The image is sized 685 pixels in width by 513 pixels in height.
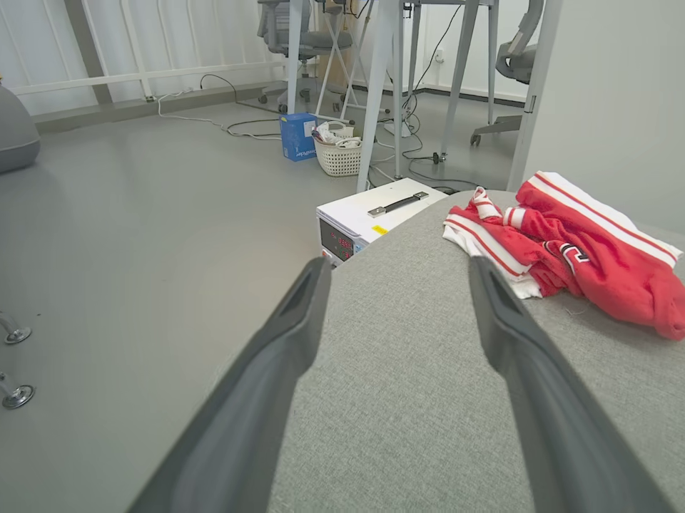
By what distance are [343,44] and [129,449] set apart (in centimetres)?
234.2

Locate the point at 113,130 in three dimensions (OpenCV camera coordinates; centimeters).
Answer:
(-144.6, -80.3, 232.1)

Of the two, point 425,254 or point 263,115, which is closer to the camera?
point 425,254

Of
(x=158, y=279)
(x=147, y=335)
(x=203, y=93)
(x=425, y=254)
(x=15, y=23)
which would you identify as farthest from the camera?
(x=203, y=93)

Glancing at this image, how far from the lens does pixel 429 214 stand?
0.48 meters

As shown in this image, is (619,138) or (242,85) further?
(242,85)

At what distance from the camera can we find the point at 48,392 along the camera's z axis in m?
0.73

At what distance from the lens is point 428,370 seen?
253 mm

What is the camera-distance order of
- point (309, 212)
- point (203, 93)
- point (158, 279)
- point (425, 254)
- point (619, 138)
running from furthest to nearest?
point (203, 93) → point (309, 212) → point (158, 279) → point (619, 138) → point (425, 254)

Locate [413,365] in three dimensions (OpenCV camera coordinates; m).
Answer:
(0.053, 0.082, 0.259)

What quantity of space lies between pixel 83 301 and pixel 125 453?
1.614 ft

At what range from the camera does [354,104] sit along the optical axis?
259.7cm

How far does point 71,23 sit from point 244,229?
1874mm

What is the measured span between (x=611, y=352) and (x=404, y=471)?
0.18 meters

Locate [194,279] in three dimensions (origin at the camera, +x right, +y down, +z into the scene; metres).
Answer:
(-0.396, 0.061, 0.991)

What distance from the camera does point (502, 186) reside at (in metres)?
1.37

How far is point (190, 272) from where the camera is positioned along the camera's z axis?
102.1 centimetres

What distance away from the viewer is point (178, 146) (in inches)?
78.69

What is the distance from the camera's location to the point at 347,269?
387 mm

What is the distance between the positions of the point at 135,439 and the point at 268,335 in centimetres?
71.5

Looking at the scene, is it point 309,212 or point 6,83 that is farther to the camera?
point 6,83

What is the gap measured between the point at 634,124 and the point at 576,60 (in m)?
0.15

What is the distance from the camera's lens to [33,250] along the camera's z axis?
3.837ft
